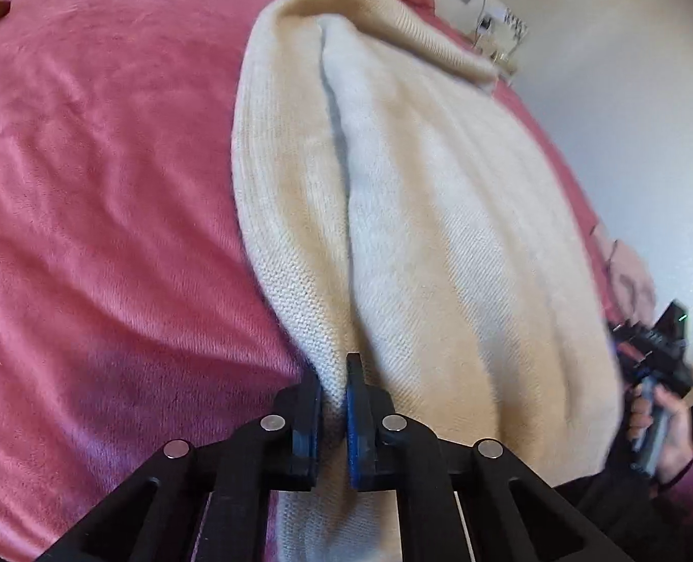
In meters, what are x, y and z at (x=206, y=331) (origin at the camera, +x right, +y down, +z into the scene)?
(-0.049, 0.018, 0.102)

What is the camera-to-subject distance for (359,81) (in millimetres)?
171

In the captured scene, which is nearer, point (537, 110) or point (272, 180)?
point (272, 180)

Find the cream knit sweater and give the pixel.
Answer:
(433, 220)

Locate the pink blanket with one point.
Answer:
(76, 189)

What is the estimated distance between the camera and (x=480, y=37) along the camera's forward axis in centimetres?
144.2

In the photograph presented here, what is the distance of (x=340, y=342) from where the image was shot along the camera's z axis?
10.7 cm

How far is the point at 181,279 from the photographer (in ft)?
0.347

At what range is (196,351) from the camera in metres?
0.098

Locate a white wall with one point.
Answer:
(637,88)

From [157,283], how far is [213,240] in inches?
1.16

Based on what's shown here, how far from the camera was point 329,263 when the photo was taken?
124 mm

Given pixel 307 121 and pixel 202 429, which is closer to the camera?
pixel 202 429

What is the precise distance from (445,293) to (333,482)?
3.58 inches

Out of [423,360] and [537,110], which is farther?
[537,110]

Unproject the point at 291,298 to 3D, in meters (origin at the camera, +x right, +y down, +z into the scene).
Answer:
(-0.019, 0.006, 0.108)

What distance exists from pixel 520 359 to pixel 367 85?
0.181 m

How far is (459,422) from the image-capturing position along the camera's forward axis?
114 millimetres

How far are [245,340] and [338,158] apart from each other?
0.332 feet

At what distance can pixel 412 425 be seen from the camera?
0.074 metres
